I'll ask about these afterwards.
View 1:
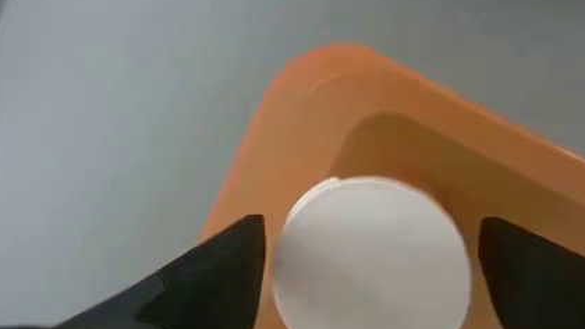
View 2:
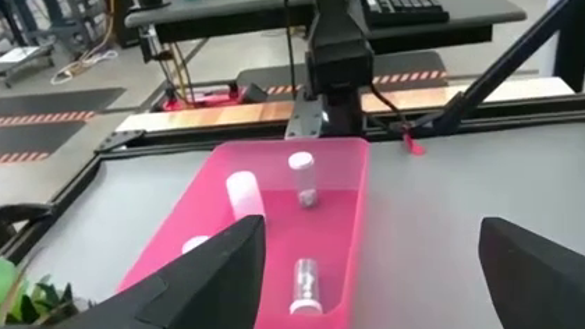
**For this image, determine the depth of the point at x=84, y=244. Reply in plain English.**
From the look of it, the point at x=84, y=244 is 0.530 m from the camera.

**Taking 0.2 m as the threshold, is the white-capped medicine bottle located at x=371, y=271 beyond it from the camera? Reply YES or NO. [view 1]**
NO

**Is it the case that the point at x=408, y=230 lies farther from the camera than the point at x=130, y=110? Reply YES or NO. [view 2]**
NO

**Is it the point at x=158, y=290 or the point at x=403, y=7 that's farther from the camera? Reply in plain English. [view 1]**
Of the two, the point at x=158, y=290 and the point at x=403, y=7, the farther is the point at x=403, y=7.

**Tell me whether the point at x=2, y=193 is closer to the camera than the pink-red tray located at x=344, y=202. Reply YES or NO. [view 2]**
NO

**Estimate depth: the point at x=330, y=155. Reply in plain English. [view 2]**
From the look of it, the point at x=330, y=155 is 0.521 m from the camera.

